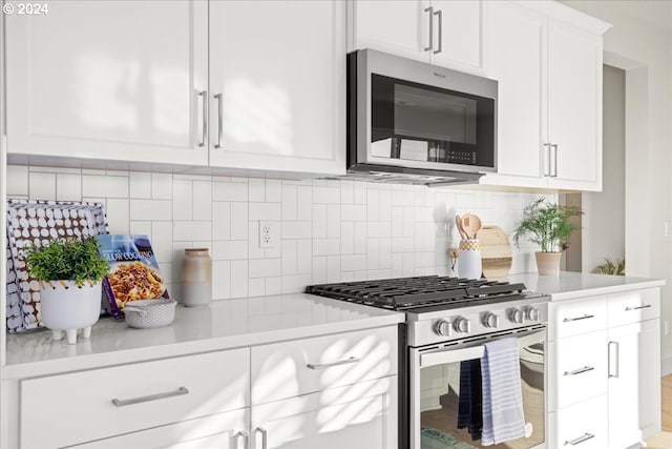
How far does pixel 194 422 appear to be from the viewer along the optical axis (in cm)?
150

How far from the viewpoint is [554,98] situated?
3.00 m

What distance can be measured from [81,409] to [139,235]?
0.83 metres

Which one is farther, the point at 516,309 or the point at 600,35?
the point at 600,35

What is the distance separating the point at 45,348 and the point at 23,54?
80 cm

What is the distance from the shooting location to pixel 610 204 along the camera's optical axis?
5230mm

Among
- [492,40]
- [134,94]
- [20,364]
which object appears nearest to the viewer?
[20,364]

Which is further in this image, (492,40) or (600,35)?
(600,35)

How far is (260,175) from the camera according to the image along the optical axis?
2.25 m

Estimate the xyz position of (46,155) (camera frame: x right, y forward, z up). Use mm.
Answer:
(-816, 1562, 195)

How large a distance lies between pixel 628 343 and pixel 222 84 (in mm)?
2435

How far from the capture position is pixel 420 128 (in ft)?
7.60

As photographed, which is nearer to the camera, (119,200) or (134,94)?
(134,94)

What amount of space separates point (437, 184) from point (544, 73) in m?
0.85

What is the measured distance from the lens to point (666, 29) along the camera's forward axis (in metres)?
4.62

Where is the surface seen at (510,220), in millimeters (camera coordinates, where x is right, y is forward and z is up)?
(1054, 3340, 25)

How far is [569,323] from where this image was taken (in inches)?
100

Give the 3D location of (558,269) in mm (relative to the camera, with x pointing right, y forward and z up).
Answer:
(1309, 3266, -266)

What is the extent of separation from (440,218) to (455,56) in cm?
87

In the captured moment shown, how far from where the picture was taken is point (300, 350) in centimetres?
170

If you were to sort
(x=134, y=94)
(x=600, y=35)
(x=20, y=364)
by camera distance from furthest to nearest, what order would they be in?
1. (x=600, y=35)
2. (x=134, y=94)
3. (x=20, y=364)

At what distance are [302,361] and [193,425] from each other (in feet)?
1.21

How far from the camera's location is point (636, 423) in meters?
2.97
